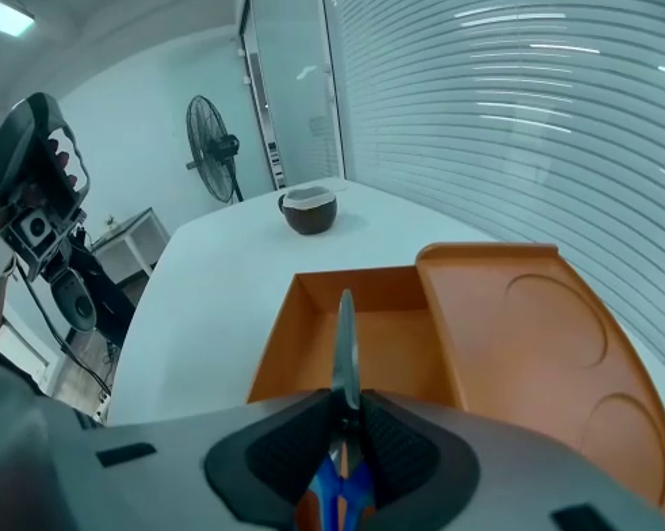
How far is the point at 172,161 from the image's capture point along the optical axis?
73.31 inches

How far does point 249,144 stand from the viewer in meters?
2.03

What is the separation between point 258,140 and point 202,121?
984mm

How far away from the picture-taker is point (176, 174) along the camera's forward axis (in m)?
1.94

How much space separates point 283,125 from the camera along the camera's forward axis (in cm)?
115.6

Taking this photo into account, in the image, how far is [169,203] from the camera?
2054mm

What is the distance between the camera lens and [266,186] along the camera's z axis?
2.32 meters

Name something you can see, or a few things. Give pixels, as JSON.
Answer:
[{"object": "scissors", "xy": [347, 335]}, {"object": "cup", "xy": [309, 207]}]

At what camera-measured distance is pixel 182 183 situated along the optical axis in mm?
2007

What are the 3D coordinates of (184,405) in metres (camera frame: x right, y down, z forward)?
(-0.172, 0.153, 0.171)

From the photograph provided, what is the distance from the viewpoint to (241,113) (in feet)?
6.09

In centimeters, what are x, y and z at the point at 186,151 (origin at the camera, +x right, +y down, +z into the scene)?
(-160.2, -129.2, 186.9)
